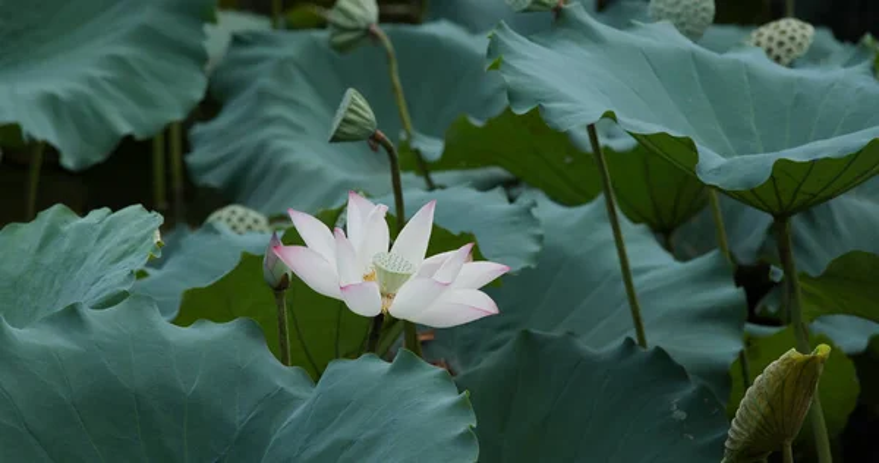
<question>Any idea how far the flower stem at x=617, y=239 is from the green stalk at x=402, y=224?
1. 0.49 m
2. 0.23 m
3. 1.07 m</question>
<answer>2</answer>
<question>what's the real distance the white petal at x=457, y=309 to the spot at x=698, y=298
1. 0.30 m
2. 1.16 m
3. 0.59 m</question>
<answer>3</answer>
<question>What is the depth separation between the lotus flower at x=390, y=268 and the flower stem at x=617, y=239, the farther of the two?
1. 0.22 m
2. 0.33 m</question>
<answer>2</answer>
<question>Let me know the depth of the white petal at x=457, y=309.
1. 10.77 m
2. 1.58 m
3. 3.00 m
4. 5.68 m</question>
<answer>2</answer>
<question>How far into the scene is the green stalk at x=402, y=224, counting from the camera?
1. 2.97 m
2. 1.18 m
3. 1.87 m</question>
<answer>3</answer>
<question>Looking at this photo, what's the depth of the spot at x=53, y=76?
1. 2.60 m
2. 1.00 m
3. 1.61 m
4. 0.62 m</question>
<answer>1</answer>
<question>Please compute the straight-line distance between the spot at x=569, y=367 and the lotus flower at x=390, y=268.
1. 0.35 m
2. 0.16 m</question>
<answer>1</answer>
